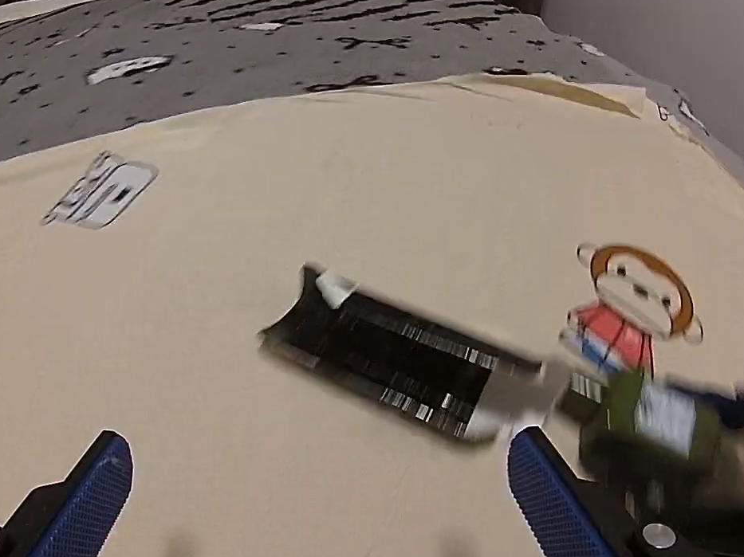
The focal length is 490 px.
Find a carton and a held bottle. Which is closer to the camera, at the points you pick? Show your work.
Carton: pixel (387, 363), depth ≈ 21.2 cm
Held bottle: pixel (652, 415), depth ≈ 17.0 cm
Comparison: 17.0 < 21.2
Closer: held bottle
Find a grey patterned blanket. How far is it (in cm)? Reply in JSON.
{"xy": [82, 56], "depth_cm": 51.7}
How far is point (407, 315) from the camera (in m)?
0.205
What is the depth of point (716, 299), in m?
0.251
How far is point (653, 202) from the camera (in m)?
0.320
